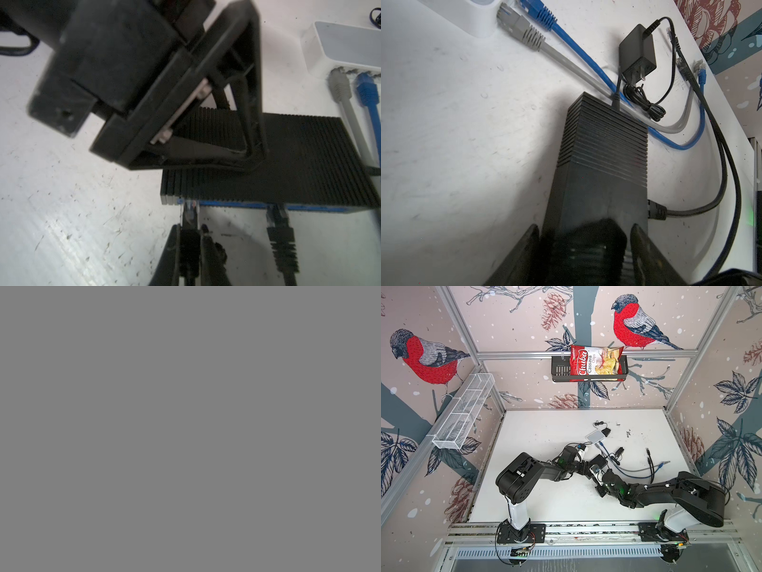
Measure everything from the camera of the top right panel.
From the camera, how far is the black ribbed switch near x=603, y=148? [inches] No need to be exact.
4 in
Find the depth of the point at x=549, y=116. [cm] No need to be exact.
12 cm
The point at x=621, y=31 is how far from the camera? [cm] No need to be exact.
21 cm
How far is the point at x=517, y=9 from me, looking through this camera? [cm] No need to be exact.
14 cm
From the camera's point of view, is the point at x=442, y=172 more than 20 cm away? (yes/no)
No
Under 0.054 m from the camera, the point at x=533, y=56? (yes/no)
No
